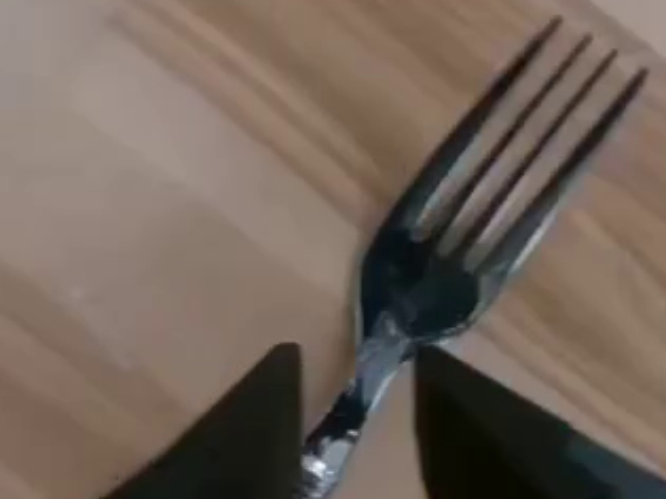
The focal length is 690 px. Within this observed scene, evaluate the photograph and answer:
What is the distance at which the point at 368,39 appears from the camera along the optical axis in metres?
0.13

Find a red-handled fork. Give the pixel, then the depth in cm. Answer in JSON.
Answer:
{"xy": [459, 233], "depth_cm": 13.6}

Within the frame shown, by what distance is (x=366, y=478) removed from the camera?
14.1 cm

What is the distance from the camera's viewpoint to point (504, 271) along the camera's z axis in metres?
0.14

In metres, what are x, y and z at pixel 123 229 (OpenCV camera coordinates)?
(-0.043, -0.004, 0.137)

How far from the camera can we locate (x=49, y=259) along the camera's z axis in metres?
0.14

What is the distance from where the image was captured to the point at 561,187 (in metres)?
0.14

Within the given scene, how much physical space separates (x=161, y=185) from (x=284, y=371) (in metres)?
0.06

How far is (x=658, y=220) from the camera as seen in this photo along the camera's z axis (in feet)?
0.45

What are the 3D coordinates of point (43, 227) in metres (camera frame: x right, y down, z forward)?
(-0.059, -0.005, 0.137)

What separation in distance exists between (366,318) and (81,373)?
60 mm

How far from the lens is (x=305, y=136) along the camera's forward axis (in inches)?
5.33

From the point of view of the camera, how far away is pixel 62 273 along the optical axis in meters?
0.14

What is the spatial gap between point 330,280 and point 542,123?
0.168ft

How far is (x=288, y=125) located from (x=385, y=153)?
0.78 inches
